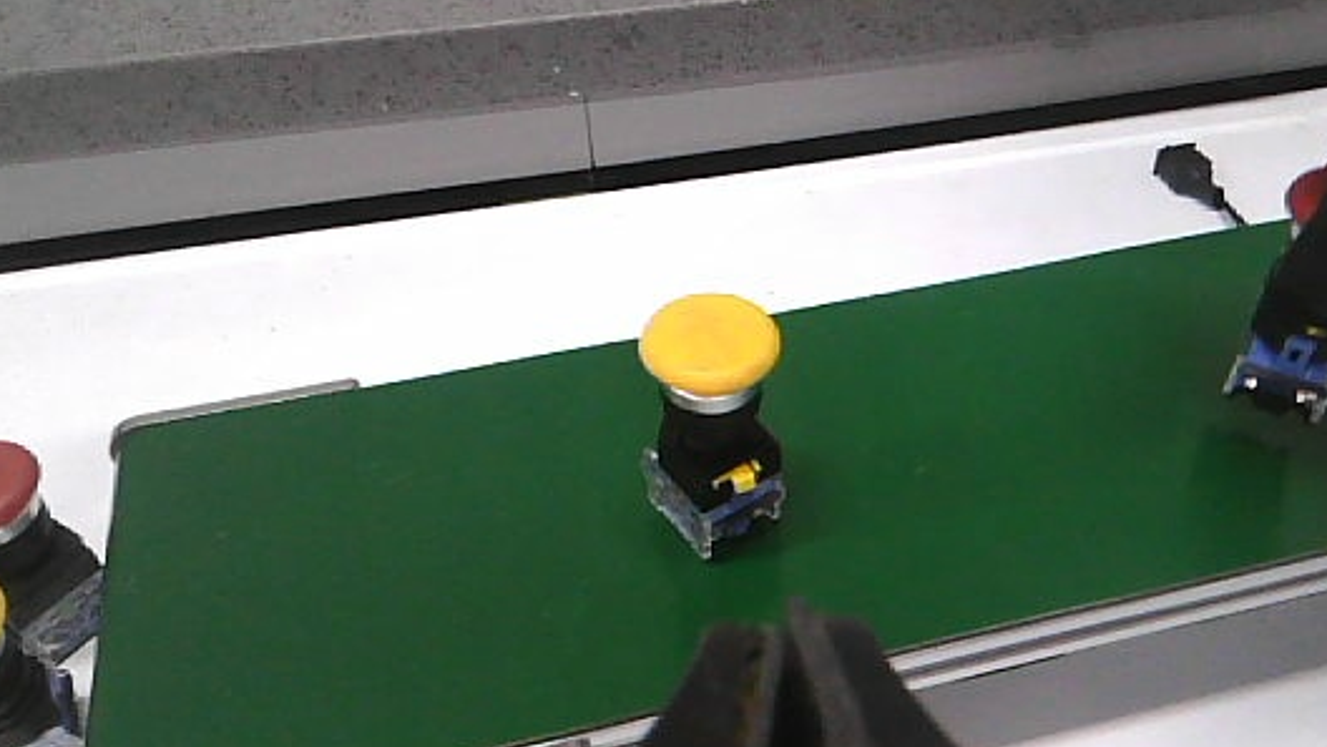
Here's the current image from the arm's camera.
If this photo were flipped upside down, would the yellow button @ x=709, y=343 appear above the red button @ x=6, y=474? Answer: No
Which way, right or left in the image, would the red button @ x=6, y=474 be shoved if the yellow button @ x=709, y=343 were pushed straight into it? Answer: Left
